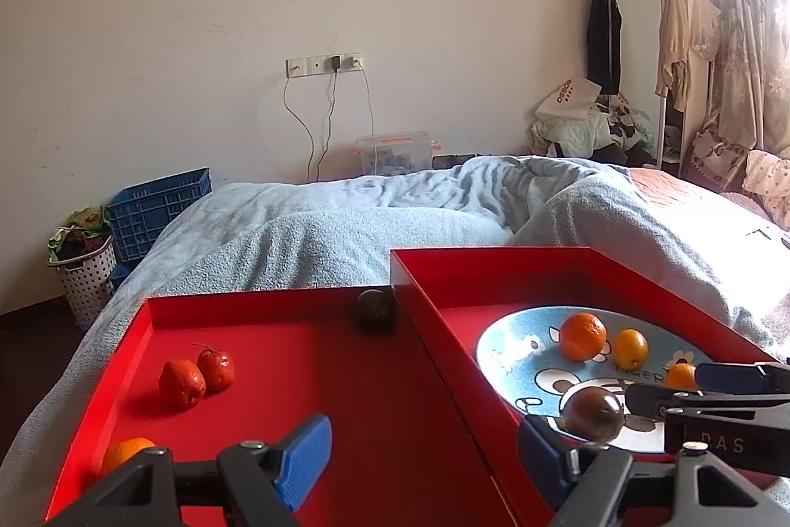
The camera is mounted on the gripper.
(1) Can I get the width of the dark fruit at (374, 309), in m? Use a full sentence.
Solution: The span of the dark fruit at (374, 309) from edge to edge is 0.040 meters.
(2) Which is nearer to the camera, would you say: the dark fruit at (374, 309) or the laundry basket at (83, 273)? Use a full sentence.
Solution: Of the laundry basket at (83, 273) and the dark fruit at (374, 309), the one nearer the lens is the dark fruit.
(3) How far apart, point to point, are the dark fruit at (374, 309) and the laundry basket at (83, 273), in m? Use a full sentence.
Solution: From the dark fruit at (374, 309) to the laundry basket at (83, 273) it is 1.673 meters.
